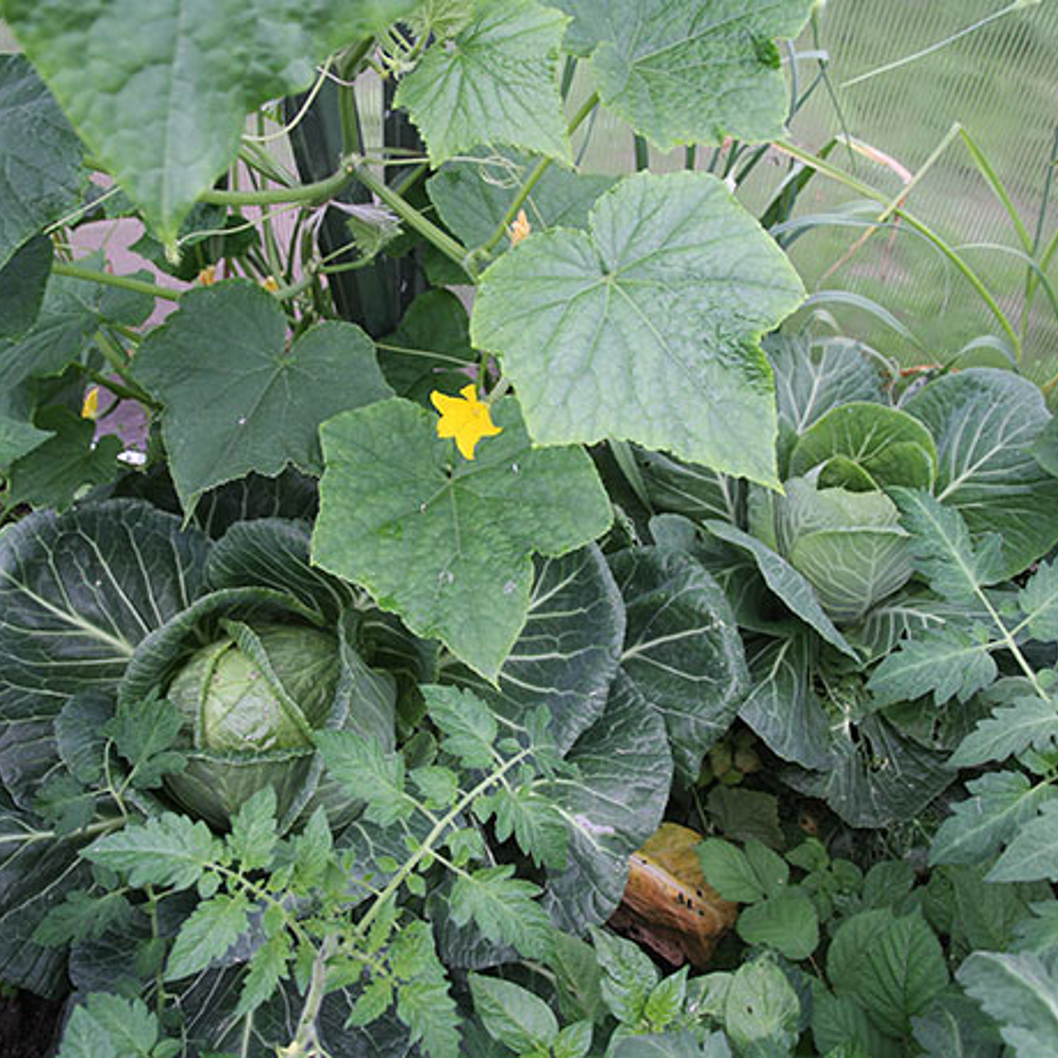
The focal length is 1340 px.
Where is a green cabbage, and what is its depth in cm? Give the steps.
Position in the image: (254, 716)
Edge pixels: (198, 815), (302, 629)
Span in the image = sqrt((302 - 198)^2 + (815 - 629)^2) = 213 px
True span: about 14.1 cm
Distance from the camera = focal length * true span / span in the image = 1340 * 14.1 / 213 = 88.7 cm
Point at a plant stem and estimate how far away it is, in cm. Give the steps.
Position in the image: (911, 224)
Edge pixels: (776, 141), (1020, 336)
Span in the image = sqrt((1020 - 776)^2 + (336 - 141)^2) = 312 px
True span: about 25.3 cm
Distance from the camera = focal length * true span / span in the image = 1340 * 25.3 / 312 = 108.7 cm
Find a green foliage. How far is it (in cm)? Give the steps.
Position in the image: (626, 330)
Edge pixels: (484, 288), (764, 357)
Span in the image = sqrt((764 - 484)^2 + (357 - 288)^2) = 288 px
True span: about 15.7 cm
Distance from the camera = focal length * true span / span in the image = 1340 * 15.7 / 288 = 73.0 cm
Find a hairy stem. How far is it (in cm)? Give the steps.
Position in the image: (113, 281)
Edge pixels: (51, 265), (180, 295)
Span in the image = sqrt((180 - 51)^2 + (295 - 265)^2) = 132 px
True span: about 8.5 cm
Distance from the camera = focal length * true span / span in the image = 1340 * 8.5 / 132 = 86.3 cm
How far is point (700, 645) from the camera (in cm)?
98.2
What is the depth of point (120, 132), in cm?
47.4
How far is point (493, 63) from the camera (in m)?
0.707
